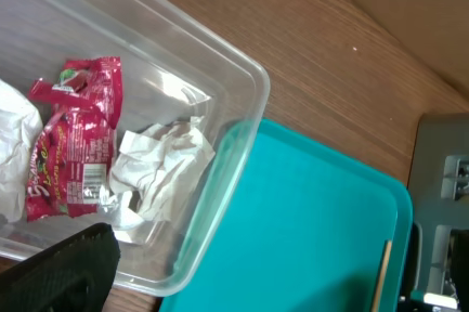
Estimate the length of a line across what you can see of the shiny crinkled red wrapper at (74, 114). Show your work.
Actual size ≈ 12.6 cm
Endpoints: (71, 216), (77, 59)
Size in the image = sqrt((77 - 71)^2 + (216 - 59)^2) = 157 px
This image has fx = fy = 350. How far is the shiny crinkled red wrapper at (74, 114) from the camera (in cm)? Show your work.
Depth = focal length * actual size / size in the image = 350 * 12.6 / 157 = 28.1 cm
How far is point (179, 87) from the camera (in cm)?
36.0
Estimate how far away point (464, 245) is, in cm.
9.0
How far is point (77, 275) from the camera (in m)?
0.078
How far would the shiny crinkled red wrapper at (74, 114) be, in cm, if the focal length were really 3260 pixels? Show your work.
Depth = focal length * actual size / size in the image = 3260 * 12.6 / 157 = 261.6 cm
